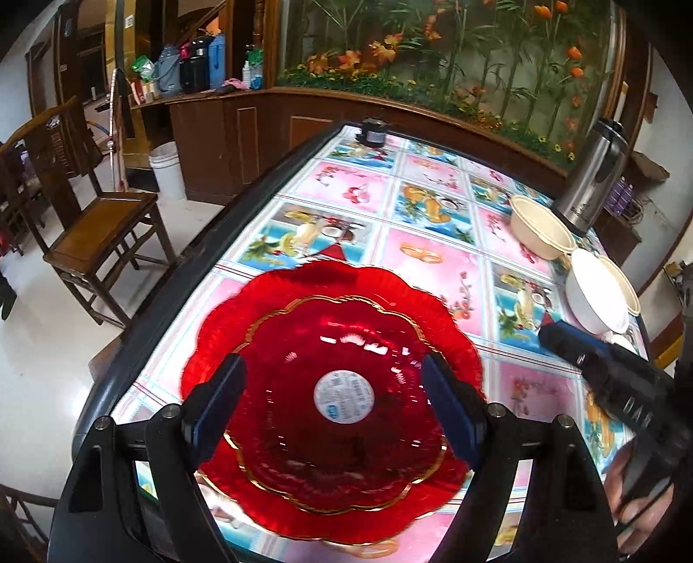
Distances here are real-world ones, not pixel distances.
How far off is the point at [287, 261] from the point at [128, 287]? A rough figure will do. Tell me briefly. That's roughly 126cm.
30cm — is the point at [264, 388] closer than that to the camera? Yes
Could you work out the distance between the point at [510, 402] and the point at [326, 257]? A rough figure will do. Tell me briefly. Just about 24cm.
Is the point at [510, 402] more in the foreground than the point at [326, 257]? Yes
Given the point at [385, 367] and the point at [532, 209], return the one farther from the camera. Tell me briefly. Looks like the point at [532, 209].
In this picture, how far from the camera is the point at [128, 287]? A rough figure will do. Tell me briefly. 107cm or so.
